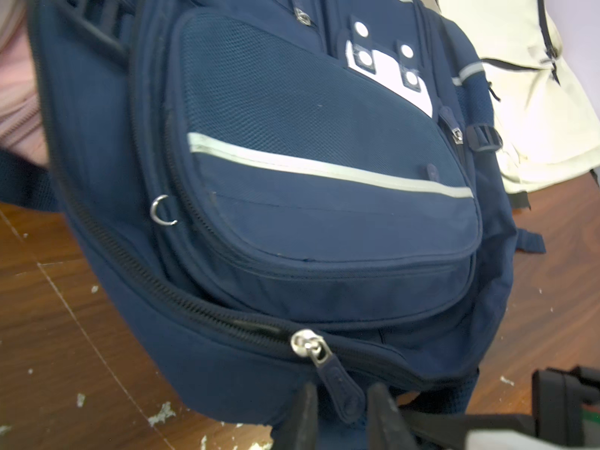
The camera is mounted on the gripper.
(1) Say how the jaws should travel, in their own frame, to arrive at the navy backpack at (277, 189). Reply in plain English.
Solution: In the gripper frame, the offset from the fingertips to the navy backpack at (277, 189) is 3.1 cm left, 4.7 cm up and 6.3 cm forward.
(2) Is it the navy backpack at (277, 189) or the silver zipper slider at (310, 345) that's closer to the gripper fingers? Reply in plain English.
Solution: Relative to the fingertips, the closer of the navy backpack and the silver zipper slider at (310, 345) is the silver zipper slider.
